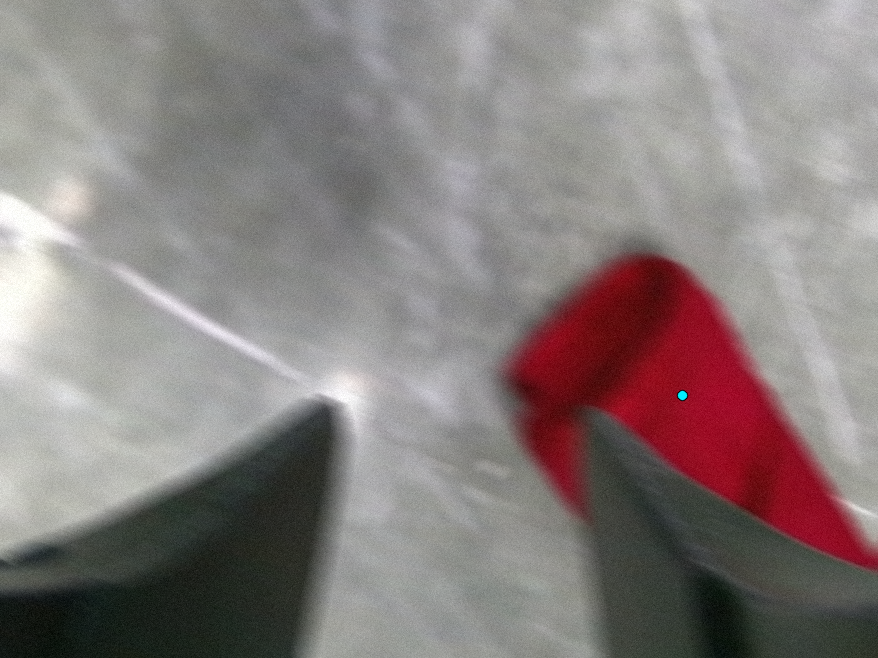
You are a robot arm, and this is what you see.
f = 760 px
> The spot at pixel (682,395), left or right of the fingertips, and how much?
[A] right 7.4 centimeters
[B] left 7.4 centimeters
A
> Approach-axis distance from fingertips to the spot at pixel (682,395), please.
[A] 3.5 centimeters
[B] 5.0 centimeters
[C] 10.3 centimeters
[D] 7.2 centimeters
D
